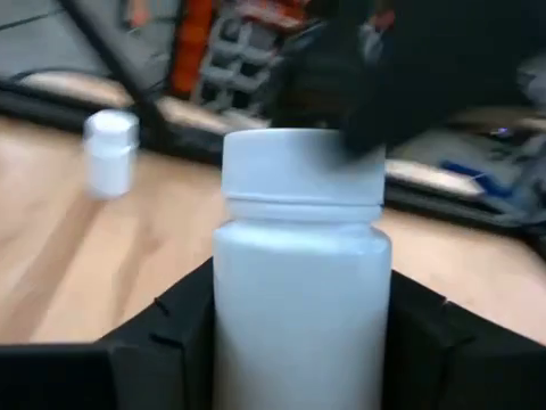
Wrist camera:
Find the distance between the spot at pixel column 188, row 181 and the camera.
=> I'd say 39.5cm.
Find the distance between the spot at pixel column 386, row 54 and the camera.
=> I'd say 6.5cm.
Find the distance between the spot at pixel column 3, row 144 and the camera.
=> I'd say 34.8cm.
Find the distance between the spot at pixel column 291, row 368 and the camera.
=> I'd say 7.1cm.
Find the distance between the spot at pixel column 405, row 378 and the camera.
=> I'd say 7.4cm.
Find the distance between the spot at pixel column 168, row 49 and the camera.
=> I'd say 230.3cm.
